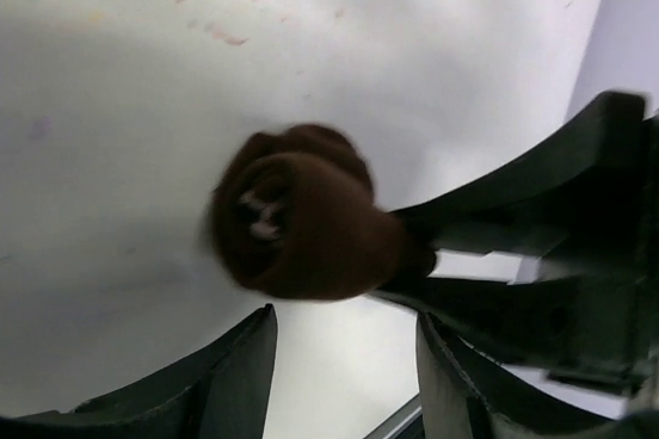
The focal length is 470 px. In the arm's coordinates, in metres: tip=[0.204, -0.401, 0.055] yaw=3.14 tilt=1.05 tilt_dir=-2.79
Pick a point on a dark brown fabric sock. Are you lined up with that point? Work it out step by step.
Dark brown fabric sock: pixel (297, 230)
Where the gripper would land, going straight down: (246, 278)
Error right in the image ≈ -0.011 m (measured parallel to the ground, though from here the point appears right of the landing spot)
Error up in the image ≈ 0.035 m
Image right, in the arm's axes = (cos(yaw), sin(yaw)) = (cos(3.14), sin(3.14)) = (-1.000, 0.002)
Image up, in the arm's axes = (-sin(yaw), cos(yaw)) = (-0.002, -1.000)
Move = error right * image right + error up * image up = -0.011 * (-1.000, 0.002) + 0.035 * (-0.002, -1.000) = (0.011, -0.035) m
New position = tip + move = (0.204, -0.401) + (0.011, -0.035) = (0.215, -0.436) m
Distance to move = sqrt(0.011^2 + (-0.035)^2) = 0.037 m
Lined up (within 0.02 m)? 0.037 >= 0.02, so no
